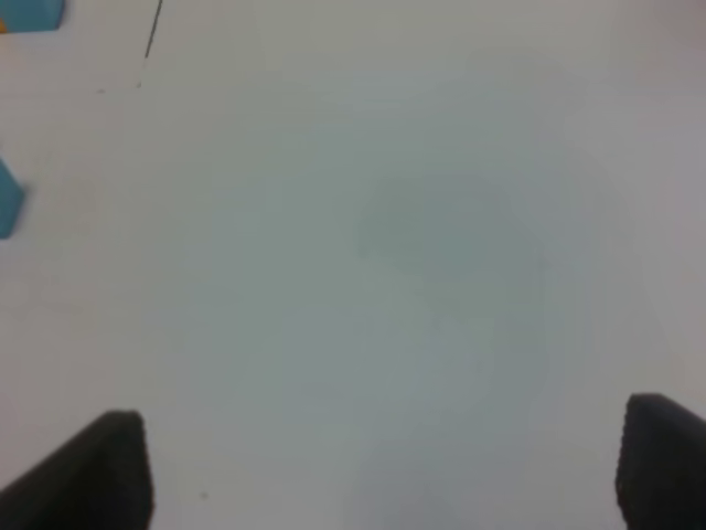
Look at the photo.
The camera is separated from the spot at pixel (652, 228) by 17.5 inches.
Seen from the camera, the spot at pixel (40, 406) lies at a depth of 14.7 inches.
The spot at pixel (247, 131) sits 19.6 inches from the camera.
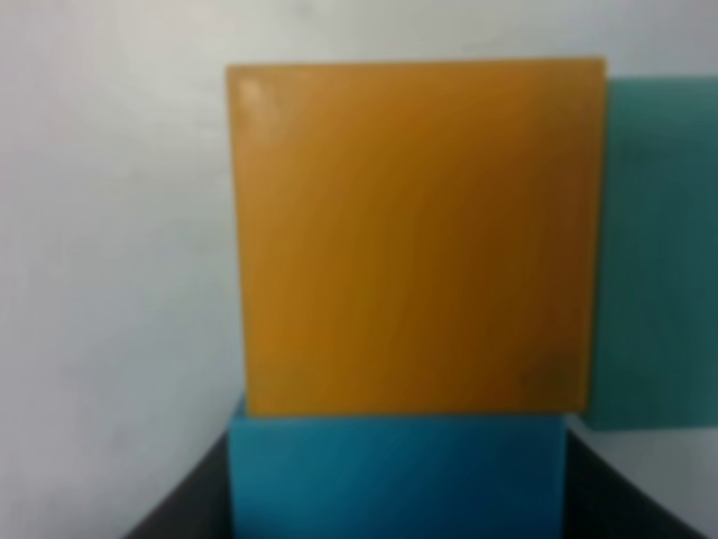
The camera is separated from the spot at pixel (625, 460) by 4.1 inches.
Seen from the camera, the spot at pixel (577, 502) lies at a depth of 4.0 inches.
The spot at pixel (274, 164) sits 3.3 inches from the camera.
